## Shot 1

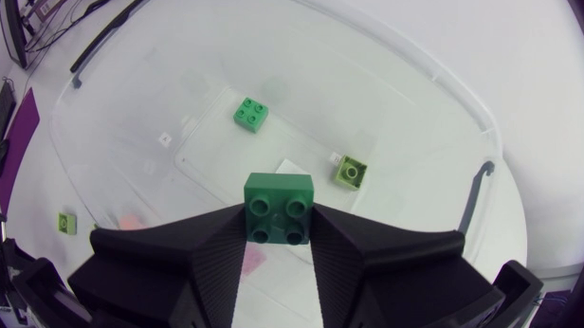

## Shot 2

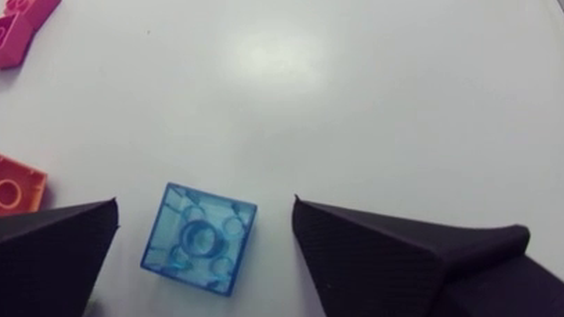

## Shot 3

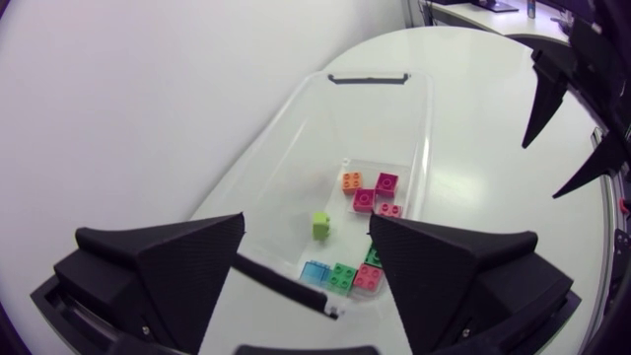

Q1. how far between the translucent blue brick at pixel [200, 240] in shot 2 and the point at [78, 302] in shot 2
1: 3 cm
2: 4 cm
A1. 2

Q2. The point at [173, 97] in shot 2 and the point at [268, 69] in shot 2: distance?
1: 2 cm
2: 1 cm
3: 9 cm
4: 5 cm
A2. 4

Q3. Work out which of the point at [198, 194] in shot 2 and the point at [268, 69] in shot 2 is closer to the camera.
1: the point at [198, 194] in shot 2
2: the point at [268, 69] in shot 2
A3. 1

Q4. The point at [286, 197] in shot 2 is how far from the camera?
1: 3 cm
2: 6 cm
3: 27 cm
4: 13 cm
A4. 4

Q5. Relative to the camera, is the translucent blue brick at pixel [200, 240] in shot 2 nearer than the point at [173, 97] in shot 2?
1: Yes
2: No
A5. 1

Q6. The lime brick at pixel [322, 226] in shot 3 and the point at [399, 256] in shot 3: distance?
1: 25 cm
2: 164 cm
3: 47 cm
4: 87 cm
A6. 1

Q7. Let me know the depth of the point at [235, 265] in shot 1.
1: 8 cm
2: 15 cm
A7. 1

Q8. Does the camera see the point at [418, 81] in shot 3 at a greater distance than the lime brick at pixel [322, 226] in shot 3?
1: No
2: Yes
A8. 1

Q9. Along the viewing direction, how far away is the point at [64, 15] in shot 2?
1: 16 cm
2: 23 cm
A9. 1

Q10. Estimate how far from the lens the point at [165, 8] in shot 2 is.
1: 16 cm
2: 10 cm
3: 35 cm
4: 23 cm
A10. 1

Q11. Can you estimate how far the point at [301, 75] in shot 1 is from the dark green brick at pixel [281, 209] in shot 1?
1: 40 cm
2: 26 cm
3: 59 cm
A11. 2

